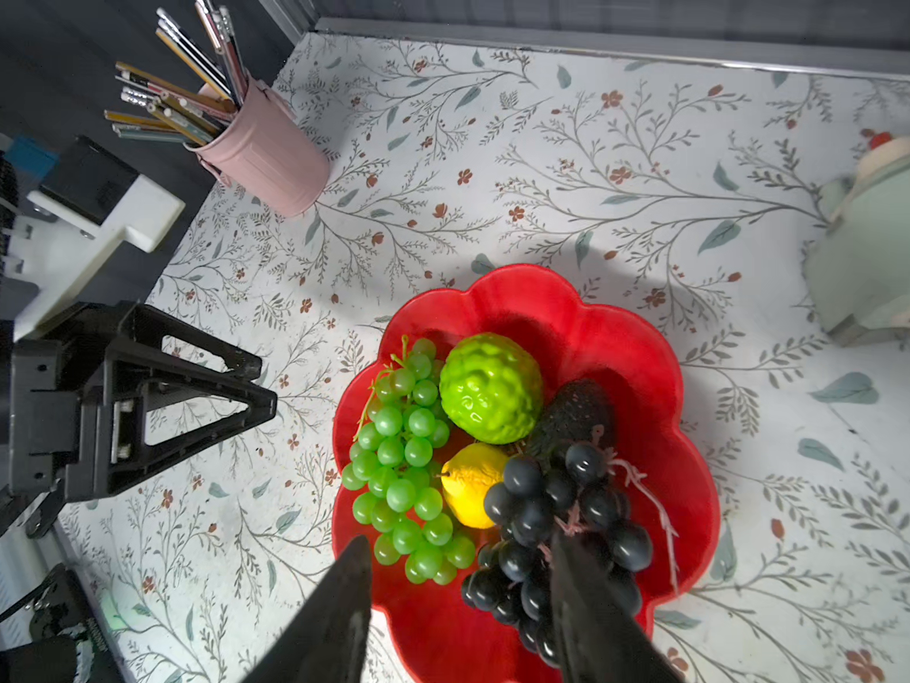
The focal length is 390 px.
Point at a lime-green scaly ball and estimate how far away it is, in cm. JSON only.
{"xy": [490, 387], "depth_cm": 24.0}
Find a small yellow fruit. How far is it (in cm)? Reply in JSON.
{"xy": [475, 469], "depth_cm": 24.9}
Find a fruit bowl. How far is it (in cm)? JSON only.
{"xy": [456, 649], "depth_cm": 24.1}
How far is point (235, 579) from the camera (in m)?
0.361
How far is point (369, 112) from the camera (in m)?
0.471
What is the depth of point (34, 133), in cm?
44.6
